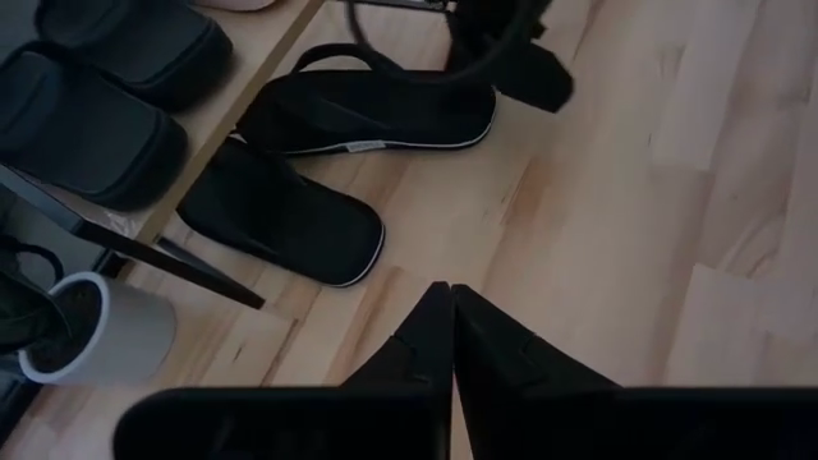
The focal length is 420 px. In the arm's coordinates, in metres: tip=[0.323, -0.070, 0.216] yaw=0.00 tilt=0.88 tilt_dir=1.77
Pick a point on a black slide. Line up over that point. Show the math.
Black slide: at (253, 206)
Spot straight below the gripper: (497, 404)
Offset right in the image: about -0.219 m
Offset up in the image: about 0.185 m
Image right, in the arm's axes = (cos(yaw), sin(yaw)) = (cos(0.00), sin(0.00)) = (1.000, 0.000)
Image up, in the arm's axes = (-sin(yaw), cos(yaw)) = (0.000, 1.000)
Move = offset right * image right + offset up * image up = -0.219 * (1.000, 0.000) + 0.185 * (0.000, 1.000) = (-0.219, 0.185) m
Goal = tip + move = (0.323, -0.070) + (-0.219, 0.185) = (0.104, 0.115) m
Length of the move = sqrt((-0.219)^2 + 0.185^2) = 0.287 m
Lined up before the move (within 0.02 m)? 0.287 >= 0.02, so no
